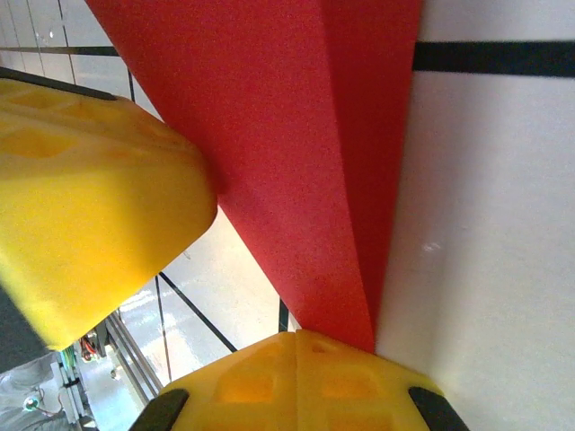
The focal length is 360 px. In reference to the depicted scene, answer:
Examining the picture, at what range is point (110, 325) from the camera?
330 mm

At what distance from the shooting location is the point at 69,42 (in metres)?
0.201

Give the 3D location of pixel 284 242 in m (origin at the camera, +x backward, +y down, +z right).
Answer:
(-0.074, 0.005, -0.001)

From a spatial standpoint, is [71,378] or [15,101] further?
[71,378]

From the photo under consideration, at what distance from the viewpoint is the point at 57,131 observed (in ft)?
0.209

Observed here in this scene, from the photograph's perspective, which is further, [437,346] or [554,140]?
[437,346]

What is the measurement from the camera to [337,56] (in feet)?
0.155

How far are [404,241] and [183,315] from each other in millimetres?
130

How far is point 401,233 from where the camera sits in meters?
0.063

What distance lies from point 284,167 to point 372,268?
2.5 cm

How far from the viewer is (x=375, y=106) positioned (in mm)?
53

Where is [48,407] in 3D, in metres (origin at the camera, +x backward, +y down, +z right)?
(-1.102, 0.589, -0.747)

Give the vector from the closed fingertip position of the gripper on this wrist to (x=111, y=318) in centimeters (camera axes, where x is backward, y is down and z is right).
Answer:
(-22.4, 5.5, -16.0)

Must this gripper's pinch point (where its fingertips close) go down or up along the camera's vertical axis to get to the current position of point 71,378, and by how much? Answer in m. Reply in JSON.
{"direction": "down", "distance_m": 0.485}

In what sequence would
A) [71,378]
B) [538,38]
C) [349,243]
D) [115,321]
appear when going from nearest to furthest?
[538,38]
[349,243]
[115,321]
[71,378]

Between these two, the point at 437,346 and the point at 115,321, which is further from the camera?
the point at 115,321

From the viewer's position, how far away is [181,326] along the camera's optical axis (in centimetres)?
17.0

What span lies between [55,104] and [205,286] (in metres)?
0.081

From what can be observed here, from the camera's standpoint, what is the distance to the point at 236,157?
67mm

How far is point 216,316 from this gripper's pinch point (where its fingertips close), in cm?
5.1

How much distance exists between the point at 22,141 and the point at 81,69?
0.551 feet

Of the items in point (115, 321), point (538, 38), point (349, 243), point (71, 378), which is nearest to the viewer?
point (538, 38)

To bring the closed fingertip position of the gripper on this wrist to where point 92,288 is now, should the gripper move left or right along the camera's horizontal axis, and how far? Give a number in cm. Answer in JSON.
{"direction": "left", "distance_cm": 3.5}

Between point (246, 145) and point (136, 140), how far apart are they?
0.022 meters

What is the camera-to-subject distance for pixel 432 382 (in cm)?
6.6

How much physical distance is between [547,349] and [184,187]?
0.205 feet

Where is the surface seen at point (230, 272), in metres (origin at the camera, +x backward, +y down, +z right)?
(-0.118, 0.018, -0.019)
